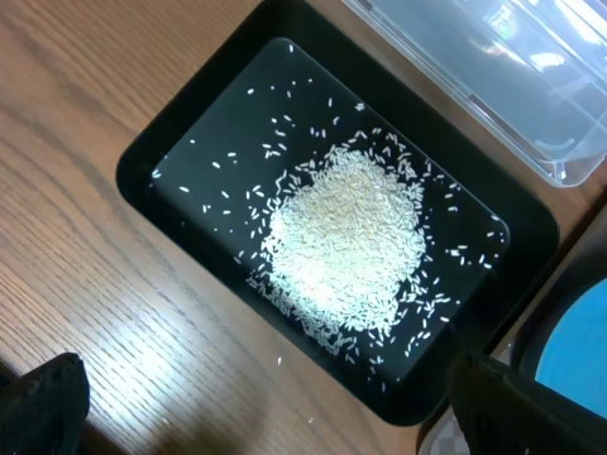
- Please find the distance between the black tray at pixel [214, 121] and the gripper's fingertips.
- Around 9.9 in, I'd say.
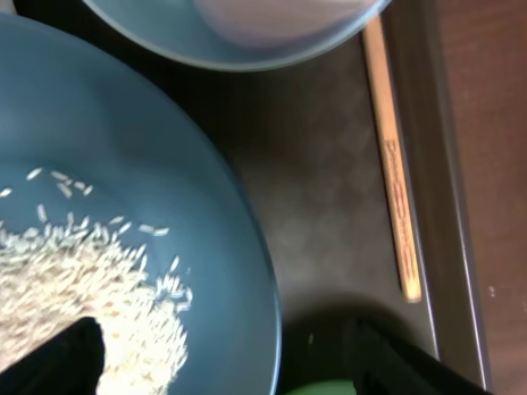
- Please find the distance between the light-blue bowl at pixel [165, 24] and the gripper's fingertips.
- Around 3.7 in, I'd say.
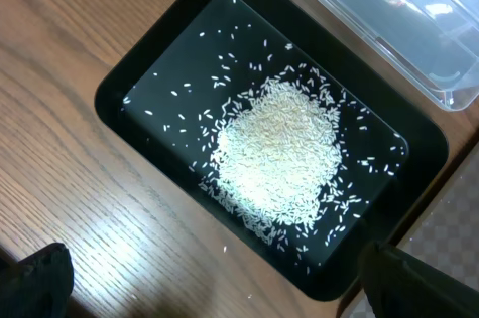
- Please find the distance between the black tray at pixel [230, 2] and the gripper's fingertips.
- Around 11.3 in, I'd say.
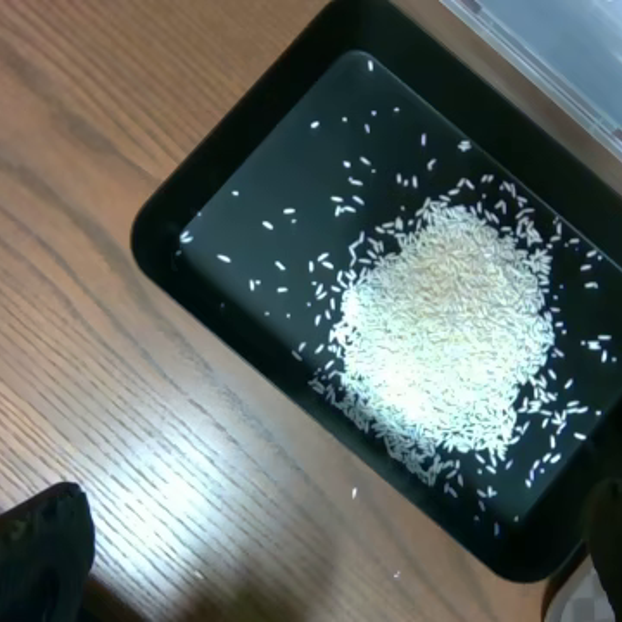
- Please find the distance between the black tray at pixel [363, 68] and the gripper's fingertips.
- Around 11.4 in, I'd say.
